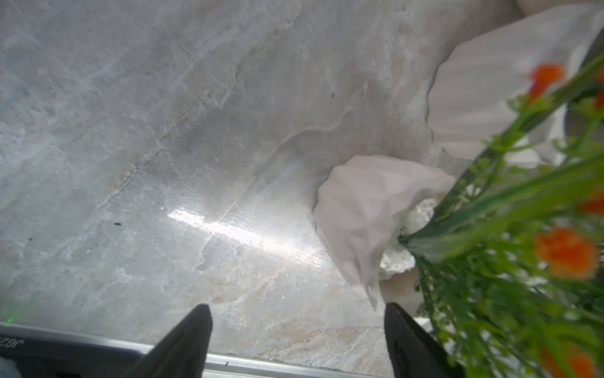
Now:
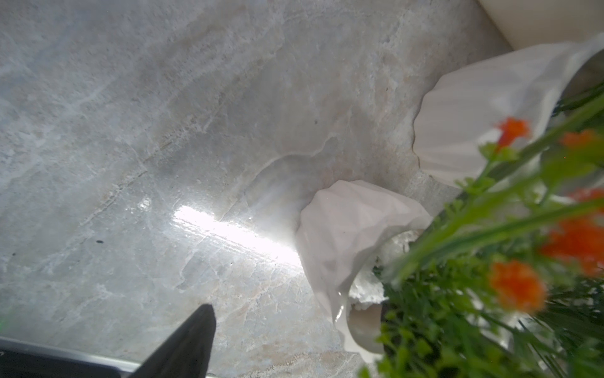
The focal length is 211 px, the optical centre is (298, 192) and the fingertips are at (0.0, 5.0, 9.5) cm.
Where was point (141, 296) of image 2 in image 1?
[161, 279]
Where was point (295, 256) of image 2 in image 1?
[313, 233]
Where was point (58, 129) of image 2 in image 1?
[70, 106]
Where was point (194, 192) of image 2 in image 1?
[212, 170]
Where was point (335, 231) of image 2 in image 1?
[362, 199]
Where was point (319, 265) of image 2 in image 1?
[346, 234]
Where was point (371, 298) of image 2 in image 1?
[396, 267]
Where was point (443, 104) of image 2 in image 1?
[460, 73]
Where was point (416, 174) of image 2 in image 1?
[429, 148]
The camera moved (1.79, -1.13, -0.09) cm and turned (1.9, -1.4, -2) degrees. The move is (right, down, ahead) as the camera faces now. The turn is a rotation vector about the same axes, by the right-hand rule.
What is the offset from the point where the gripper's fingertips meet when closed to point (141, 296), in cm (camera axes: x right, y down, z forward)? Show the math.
In image 1: (161, 279)
Lens distortion: small
Without the rotation = (161, 279) rotated by (-1.9, 1.4, 2) degrees = (163, 281)
Disparity in x = 163 - 141 = 22 px
Pixels from centre = 163 - 298 = -135 px
Depth = (focal length * move right - pixels from centre * move ahead) / disparity = (211 * 1.79 - (-135) * (-0.09)) / 22 = (377.69 - 12.15) / 22 = 365.54 / 22 = 16.6 cm
Right of the camera: about -12.3 cm
Down from the camera: about 7.7 cm
From the fingertips = (right, down, depth) - fingertips = (-12.3, 7.7, 16.6) - (0.0, 5.0, 9.5) = (-12.3, 2.7, 7.1) cm
Between the fingers? no
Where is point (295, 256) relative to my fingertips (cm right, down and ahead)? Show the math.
In image 1: (313, 233)
Lens distortion: small
Without the rotation = (313, 233) rotated by (-1.9, 1.4, 2) degrees = (317, 241)
Disparity in x = 317 - 295 = 22 px
Pixels from centre = 317 - 298 = 19 px
Depth = (focal length * move right - pixels from centre * move ahead) / disparity = (211 * 1.79 - 19 * (-0.09)) / 22 = (377.69 - (-1.71)) / 22 = 379.4 / 22 = 17.2 cm
Right of the camera: about -0.2 cm
Down from the camera: about 4.9 cm
From the fingertips = (right, down, depth) - fingertips = (-0.2, 4.9, 17.2) - (0.0, 5.0, 9.5) = (-0.2, -0.1, 7.7) cm
Between the fingers? no
